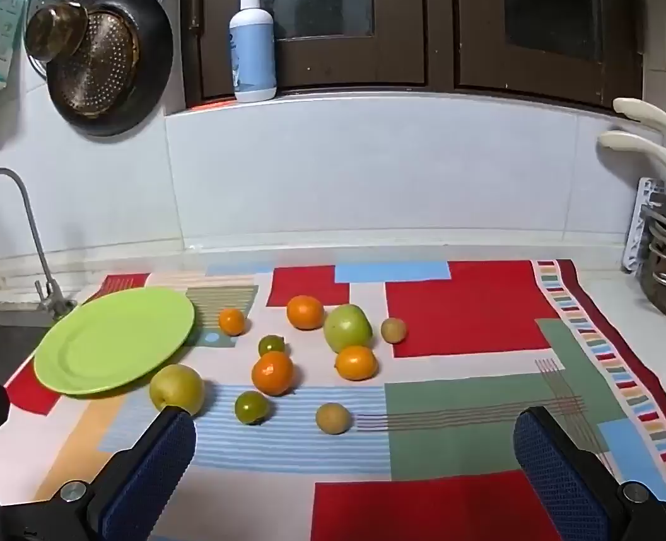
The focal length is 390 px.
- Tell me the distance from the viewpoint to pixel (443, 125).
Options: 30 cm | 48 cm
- 48 cm
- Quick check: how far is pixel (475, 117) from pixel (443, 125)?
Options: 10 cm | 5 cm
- 5 cm
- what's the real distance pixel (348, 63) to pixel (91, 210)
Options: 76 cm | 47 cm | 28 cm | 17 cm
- 47 cm
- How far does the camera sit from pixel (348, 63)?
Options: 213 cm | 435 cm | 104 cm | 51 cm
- 51 cm
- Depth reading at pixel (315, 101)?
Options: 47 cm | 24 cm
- 47 cm
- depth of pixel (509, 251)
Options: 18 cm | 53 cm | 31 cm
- 53 cm
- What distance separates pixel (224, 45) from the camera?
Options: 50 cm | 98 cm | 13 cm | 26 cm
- 50 cm
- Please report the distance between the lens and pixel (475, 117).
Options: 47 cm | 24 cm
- 47 cm
